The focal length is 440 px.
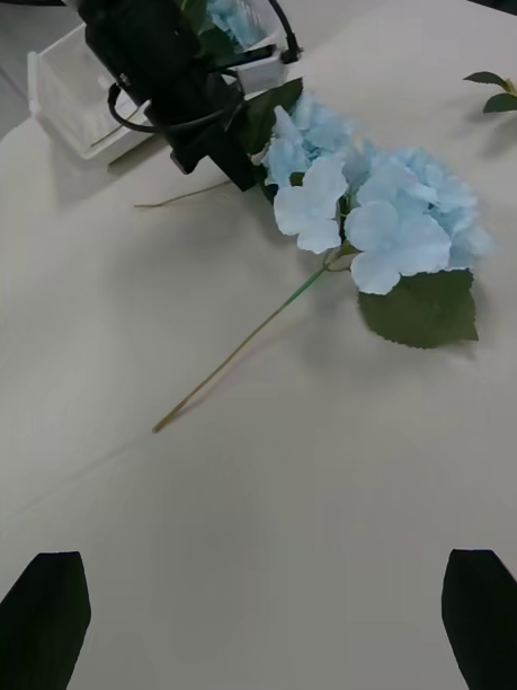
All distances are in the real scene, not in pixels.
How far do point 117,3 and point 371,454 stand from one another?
1.331 feet

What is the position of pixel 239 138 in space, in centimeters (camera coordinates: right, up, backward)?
(-2.0, 21.1, -45.0)

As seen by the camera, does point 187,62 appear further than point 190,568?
Yes

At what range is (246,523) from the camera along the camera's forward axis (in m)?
0.31

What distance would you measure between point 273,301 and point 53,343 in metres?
0.27

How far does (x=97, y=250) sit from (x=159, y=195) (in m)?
0.11

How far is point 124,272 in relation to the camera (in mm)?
520

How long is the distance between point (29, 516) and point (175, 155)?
0.37m

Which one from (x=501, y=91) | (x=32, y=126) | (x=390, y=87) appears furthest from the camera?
(x=32, y=126)

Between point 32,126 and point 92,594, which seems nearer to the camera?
point 92,594

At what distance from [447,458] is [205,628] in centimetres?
19.4

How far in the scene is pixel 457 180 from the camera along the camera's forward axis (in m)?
0.31

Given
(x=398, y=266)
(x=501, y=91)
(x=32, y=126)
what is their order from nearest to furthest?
1. (x=398, y=266)
2. (x=501, y=91)
3. (x=32, y=126)

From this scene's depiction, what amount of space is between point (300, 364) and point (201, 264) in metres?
0.18

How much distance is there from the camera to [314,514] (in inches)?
11.77

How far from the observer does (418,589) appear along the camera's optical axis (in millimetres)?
255

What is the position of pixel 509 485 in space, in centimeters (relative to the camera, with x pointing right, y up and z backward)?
(15.0, -8.4, -26.4)

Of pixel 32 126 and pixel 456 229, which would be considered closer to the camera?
pixel 456 229

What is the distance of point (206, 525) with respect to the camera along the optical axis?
32.4 centimetres

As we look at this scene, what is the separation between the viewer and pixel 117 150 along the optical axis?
0.63m

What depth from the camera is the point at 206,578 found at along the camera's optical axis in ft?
1.00

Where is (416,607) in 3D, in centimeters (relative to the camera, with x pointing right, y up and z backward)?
(9.0, -15.0, -25.1)

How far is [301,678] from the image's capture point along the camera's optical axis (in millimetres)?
255
